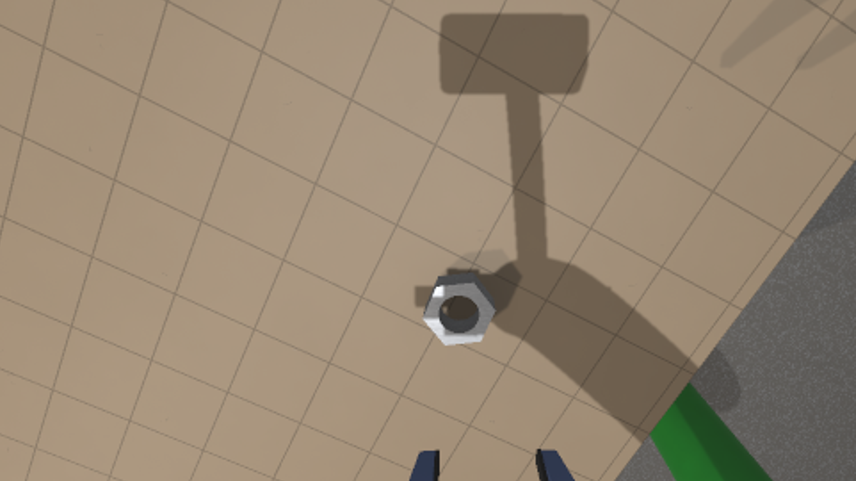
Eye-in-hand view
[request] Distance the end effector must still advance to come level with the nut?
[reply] 149 mm.
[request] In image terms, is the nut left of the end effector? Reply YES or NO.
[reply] YES.
